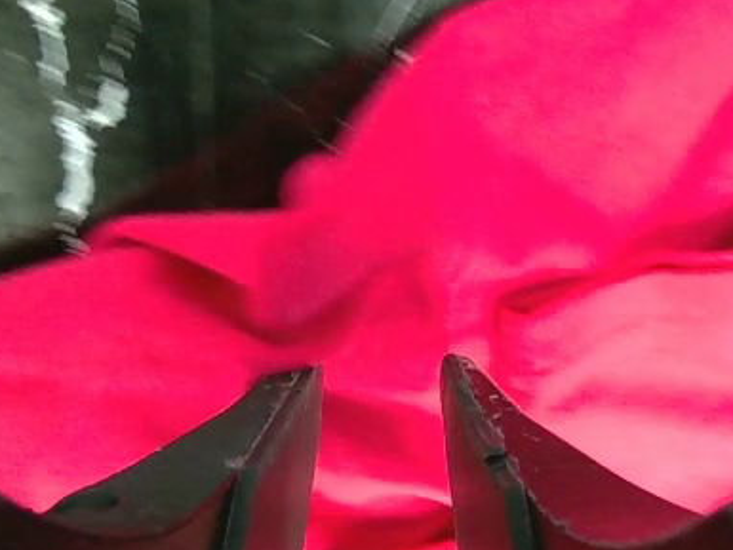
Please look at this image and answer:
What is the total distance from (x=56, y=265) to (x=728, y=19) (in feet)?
0.470

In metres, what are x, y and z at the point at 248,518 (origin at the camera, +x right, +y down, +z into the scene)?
(-0.014, 0.029, 0.089)

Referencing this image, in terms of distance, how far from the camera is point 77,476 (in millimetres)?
146

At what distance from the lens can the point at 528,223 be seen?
0.158 m

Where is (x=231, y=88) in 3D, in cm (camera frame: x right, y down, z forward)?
(-2.3, -3.1, 12.5)

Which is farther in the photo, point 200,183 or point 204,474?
point 200,183

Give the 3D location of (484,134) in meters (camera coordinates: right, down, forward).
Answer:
(0.023, -0.028, 0.147)

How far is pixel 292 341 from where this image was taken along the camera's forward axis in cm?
14.9

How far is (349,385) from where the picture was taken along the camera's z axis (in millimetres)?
156

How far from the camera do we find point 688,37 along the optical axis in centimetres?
15.4

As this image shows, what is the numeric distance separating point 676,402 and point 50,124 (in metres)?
0.162

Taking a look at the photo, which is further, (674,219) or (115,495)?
(674,219)

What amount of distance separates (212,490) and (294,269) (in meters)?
0.067

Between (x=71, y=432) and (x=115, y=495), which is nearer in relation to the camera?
(x=115, y=495)

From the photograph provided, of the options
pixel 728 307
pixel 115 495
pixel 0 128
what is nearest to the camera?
pixel 115 495

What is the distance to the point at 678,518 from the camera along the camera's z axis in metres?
0.070

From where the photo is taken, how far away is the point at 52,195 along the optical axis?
12.3 cm

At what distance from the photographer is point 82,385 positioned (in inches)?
5.55

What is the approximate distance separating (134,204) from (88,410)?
0.043 m

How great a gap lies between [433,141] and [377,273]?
1.11 inches

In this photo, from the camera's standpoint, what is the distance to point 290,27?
12.4 cm

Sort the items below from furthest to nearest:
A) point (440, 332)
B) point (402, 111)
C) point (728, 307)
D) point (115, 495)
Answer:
point (728, 307)
point (440, 332)
point (402, 111)
point (115, 495)

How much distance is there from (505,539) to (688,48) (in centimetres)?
11.6
